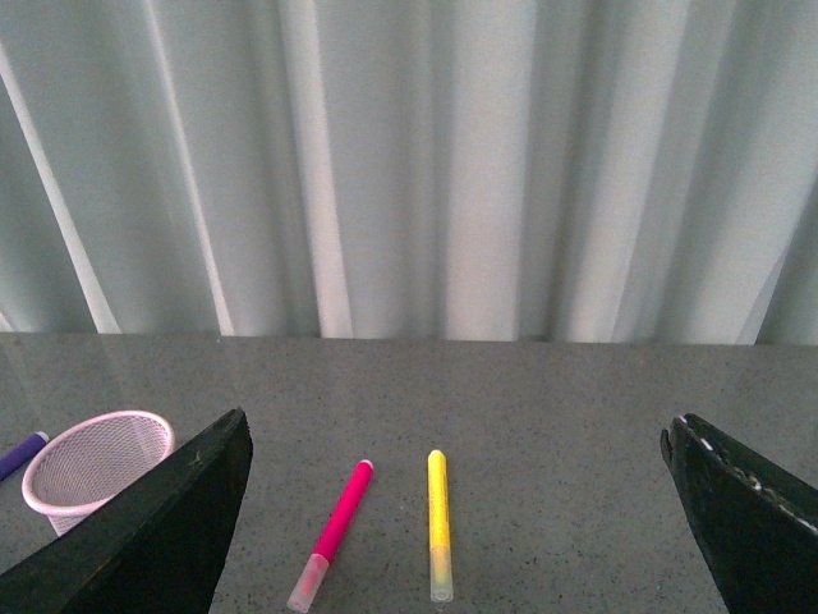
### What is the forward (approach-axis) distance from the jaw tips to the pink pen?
12.9 cm

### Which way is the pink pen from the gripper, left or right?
left

